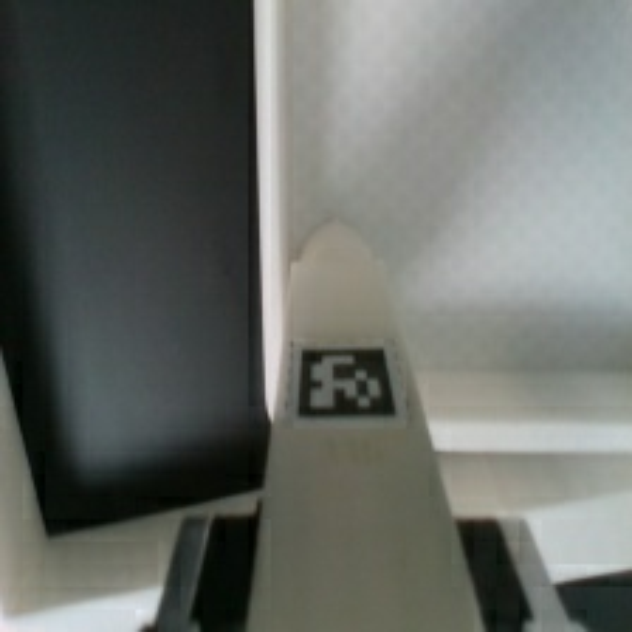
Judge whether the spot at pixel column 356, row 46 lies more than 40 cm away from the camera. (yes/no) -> no
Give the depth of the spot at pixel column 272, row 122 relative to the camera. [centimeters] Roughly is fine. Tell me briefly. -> 16 cm from the camera.
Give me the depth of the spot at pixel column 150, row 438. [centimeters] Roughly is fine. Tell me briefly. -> 20 cm from the camera.
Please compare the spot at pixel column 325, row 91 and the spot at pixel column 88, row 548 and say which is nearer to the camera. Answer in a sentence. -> The nearer one is the spot at pixel column 325, row 91.
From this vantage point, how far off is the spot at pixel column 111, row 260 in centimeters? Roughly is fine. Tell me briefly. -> Estimated at 18 cm.
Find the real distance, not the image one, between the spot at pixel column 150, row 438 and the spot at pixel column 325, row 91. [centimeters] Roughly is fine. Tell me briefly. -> Straight line: 12 cm.
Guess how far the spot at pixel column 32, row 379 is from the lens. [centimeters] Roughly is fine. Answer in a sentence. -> Its depth is about 20 cm.
